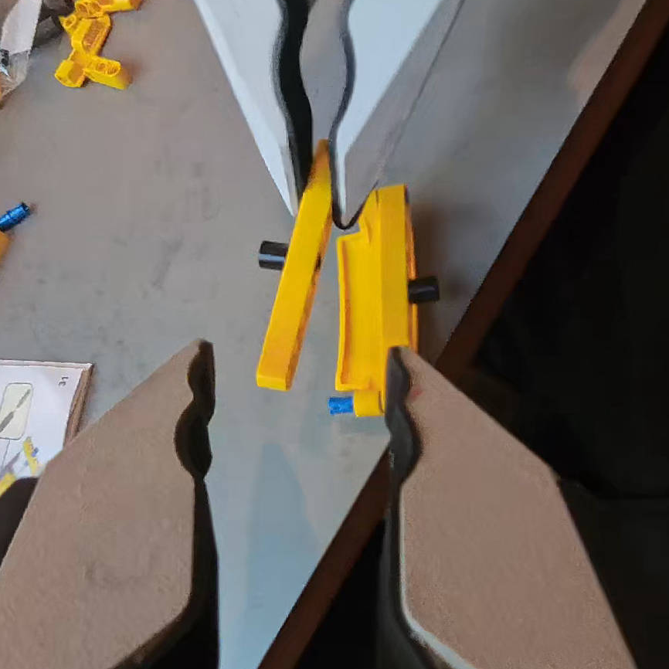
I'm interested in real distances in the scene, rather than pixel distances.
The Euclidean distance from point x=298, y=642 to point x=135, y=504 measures 12.1 centimeters.
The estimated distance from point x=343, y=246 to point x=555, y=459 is 14.6 centimeters.
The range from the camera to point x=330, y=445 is 18.6 centimeters.
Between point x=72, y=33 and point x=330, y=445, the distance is 23.4 centimeters.
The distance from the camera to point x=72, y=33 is 29.7 centimeters.
